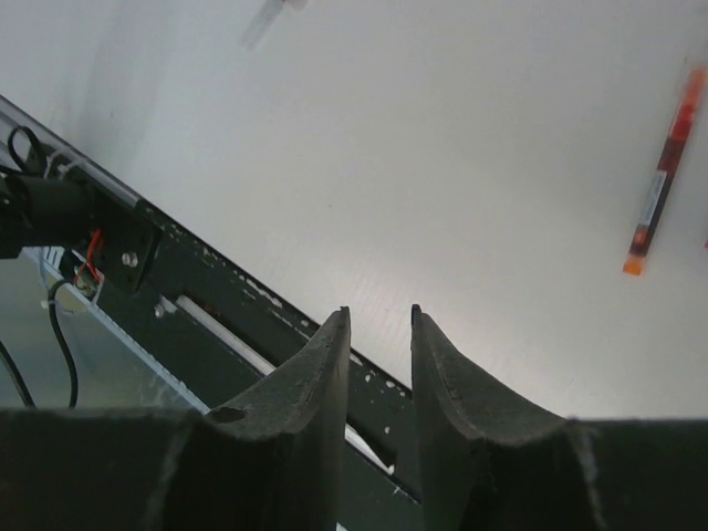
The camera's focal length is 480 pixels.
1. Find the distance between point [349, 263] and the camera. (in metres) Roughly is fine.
About 0.35 meters.
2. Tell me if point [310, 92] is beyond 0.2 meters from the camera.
Yes.
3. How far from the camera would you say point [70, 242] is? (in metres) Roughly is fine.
About 0.45 meters.
